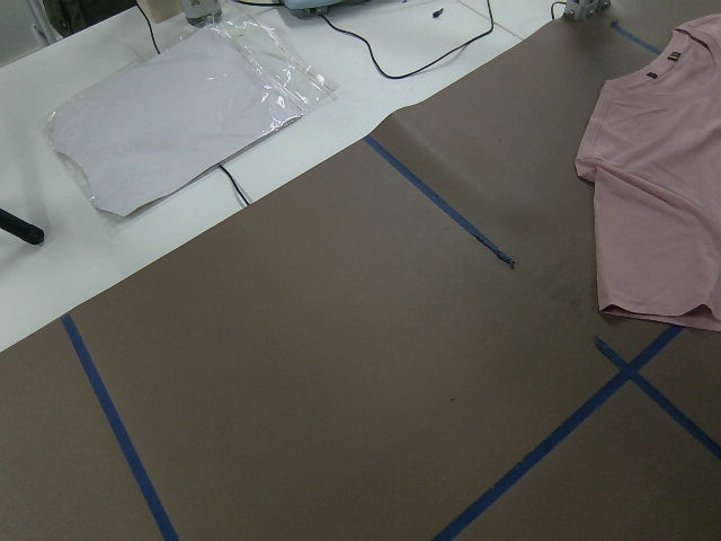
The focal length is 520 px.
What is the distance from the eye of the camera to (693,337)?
0.49 meters

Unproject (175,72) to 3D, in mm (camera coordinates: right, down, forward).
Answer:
(-319, -345, 898)

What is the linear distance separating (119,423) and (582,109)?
0.64 m

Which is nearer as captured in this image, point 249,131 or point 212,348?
point 212,348

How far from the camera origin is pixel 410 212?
23.47 inches

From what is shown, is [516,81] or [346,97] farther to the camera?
[346,97]

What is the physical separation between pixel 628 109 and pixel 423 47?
1.285 feet

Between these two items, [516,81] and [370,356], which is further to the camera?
[516,81]

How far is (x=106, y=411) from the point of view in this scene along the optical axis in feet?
1.63

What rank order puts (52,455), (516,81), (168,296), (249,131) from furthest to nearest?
(249,131) > (516,81) > (168,296) > (52,455)

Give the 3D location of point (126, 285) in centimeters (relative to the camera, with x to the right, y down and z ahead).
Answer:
(-25.6, 1.3, 57.3)

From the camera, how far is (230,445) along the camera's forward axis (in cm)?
47.2

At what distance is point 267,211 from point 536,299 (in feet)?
1.03

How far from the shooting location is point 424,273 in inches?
21.76

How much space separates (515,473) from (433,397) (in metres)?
0.09

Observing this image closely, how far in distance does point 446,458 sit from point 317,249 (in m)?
0.26

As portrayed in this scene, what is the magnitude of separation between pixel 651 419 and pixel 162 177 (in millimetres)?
699

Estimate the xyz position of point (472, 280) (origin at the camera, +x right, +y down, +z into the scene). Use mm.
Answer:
(116, 7, 543)

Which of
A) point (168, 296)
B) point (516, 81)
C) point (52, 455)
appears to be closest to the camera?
point (52, 455)

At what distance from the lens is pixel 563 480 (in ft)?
1.43

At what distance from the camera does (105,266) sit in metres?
0.71

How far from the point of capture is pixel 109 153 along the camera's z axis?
2.691 ft

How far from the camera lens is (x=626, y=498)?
42.5 cm
